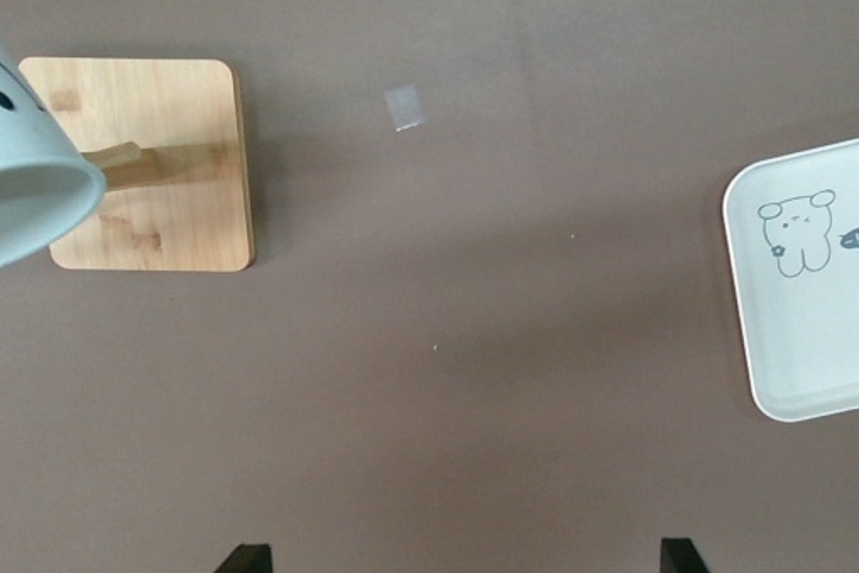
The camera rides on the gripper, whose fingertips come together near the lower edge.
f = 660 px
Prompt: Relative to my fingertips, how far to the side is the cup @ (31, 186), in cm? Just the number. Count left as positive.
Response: 20

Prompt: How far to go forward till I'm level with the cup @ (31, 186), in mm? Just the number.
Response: 129

